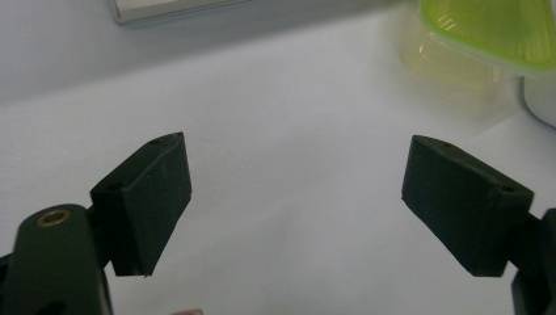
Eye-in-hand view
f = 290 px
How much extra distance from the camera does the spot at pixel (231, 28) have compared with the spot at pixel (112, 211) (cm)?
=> That's about 16.6 cm.
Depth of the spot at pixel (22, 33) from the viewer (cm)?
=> Around 20.1 cm.
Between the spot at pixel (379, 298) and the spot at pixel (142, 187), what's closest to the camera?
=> The spot at pixel (142, 187).
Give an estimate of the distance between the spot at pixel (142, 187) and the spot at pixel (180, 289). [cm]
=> 10.3 cm or so.
